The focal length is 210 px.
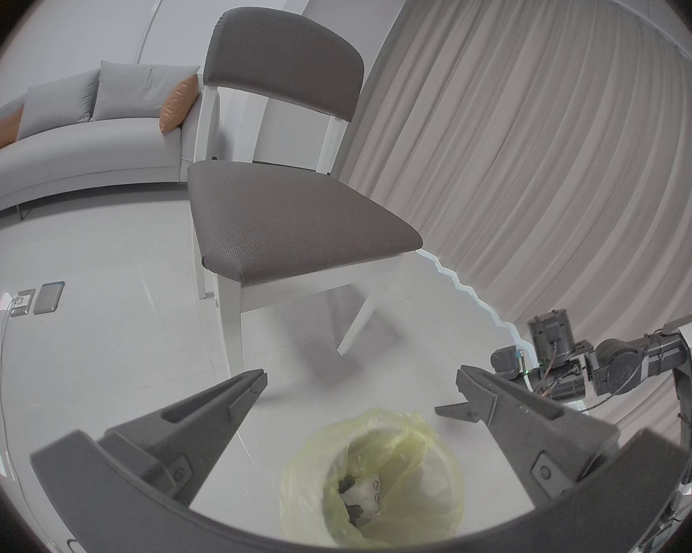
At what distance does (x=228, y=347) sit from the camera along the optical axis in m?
0.253

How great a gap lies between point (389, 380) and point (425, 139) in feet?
5.418

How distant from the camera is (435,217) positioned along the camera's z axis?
1.437 m

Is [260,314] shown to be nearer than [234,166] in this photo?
No

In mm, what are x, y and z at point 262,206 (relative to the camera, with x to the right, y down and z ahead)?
(-110, -92, 254)

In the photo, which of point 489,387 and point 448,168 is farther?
point 448,168

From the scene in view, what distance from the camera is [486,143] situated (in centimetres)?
104.7

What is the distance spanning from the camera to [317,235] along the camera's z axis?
0.806ft

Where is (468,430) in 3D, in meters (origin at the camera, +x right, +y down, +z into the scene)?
(0.406, 0.528, 0.531)

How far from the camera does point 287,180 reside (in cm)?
37.7

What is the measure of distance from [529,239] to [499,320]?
56.5 centimetres

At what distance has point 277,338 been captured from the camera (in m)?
0.603

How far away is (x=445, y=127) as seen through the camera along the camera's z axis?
4.084 feet

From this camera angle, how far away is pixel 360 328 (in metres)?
0.561

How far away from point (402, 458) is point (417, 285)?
965mm

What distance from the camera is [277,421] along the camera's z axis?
1.394 feet

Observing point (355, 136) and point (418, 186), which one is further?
point (355, 136)

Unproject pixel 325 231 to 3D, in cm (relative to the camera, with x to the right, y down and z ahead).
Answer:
(-2.7, -5.7, 26.0)

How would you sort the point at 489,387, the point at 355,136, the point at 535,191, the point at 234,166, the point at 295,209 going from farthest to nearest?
1. the point at 355,136
2. the point at 535,191
3. the point at 234,166
4. the point at 295,209
5. the point at 489,387

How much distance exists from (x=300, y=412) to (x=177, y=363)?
0.343m

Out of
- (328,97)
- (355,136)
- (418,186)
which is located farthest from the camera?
(355,136)

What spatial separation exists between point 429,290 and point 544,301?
790mm

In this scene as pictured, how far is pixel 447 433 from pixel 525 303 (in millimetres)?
1041
